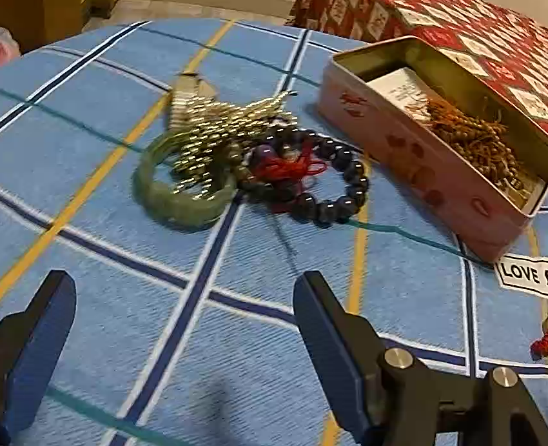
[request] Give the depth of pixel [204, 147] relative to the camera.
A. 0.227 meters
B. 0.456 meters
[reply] A.
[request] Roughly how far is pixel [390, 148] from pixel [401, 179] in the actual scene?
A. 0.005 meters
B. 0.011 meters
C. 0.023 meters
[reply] C.
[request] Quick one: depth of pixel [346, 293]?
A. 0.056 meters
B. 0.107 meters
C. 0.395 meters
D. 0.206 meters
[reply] D.
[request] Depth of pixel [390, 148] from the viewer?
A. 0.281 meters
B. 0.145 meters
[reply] A.
